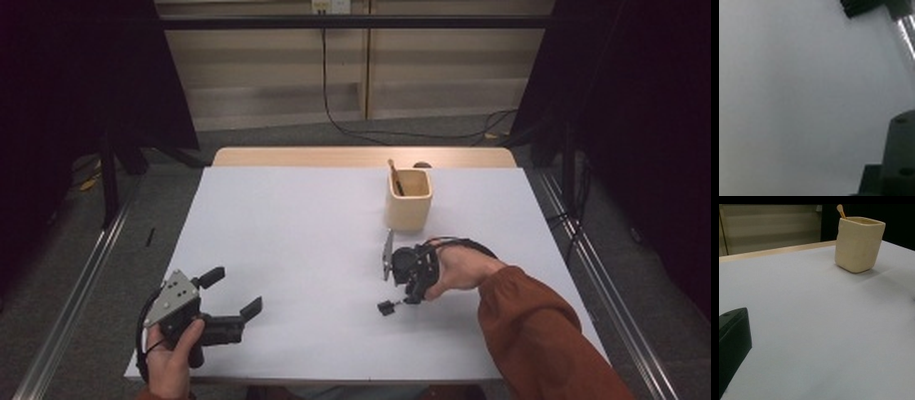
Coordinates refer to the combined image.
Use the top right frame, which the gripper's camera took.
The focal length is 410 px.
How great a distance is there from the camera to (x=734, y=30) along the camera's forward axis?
0.114 meters

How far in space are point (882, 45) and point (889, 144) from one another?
0.034 metres

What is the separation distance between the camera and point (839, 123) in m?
0.111

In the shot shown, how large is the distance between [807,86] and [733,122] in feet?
0.077

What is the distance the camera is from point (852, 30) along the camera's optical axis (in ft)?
0.344

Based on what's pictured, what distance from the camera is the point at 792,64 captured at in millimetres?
111

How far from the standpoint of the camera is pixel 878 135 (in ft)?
0.355

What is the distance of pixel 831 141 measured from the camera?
0.112 m

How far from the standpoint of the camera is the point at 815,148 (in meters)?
0.114

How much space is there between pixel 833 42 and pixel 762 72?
21 mm

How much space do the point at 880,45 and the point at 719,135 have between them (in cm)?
5.1

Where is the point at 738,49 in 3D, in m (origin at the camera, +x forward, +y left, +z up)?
(0.114, 0.019, 0.012)

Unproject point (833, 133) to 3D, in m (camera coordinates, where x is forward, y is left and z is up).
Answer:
(0.112, -0.005, -0.010)

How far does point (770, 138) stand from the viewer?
11.7 cm

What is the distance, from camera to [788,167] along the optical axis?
0.386 ft

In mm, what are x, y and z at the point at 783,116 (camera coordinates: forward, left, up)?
(115, 8, -5)
